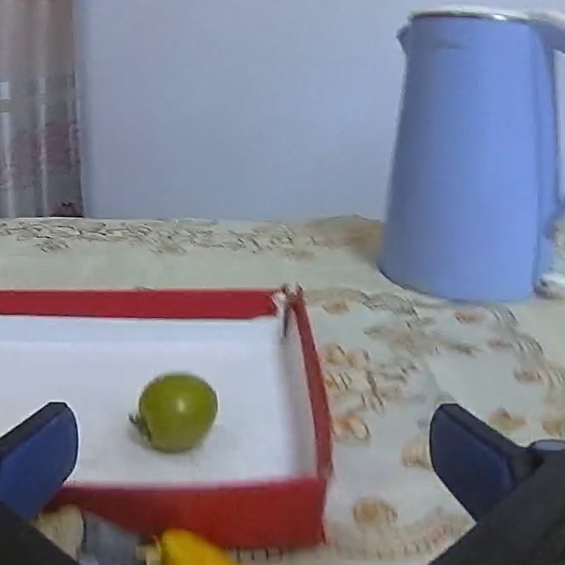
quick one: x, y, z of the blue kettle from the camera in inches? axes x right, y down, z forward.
(7.2, -3.0, 17.8)

